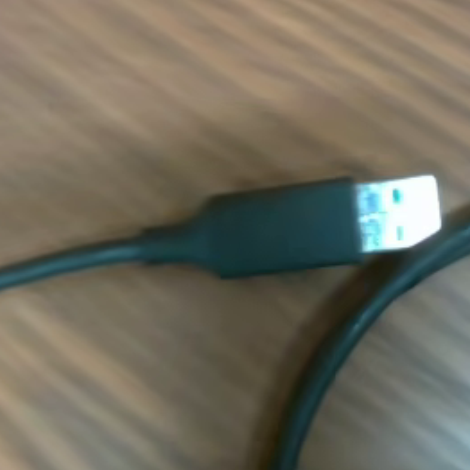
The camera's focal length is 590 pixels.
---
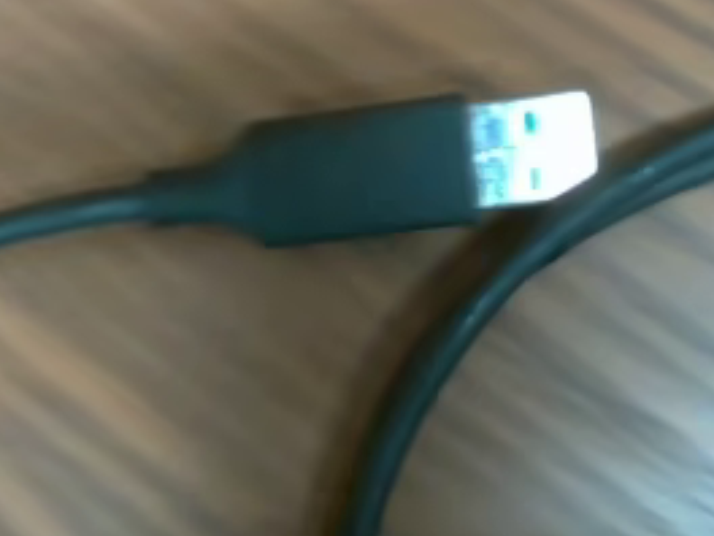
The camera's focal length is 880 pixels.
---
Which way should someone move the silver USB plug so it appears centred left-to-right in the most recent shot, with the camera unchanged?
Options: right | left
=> left
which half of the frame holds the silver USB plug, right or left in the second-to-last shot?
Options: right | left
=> right
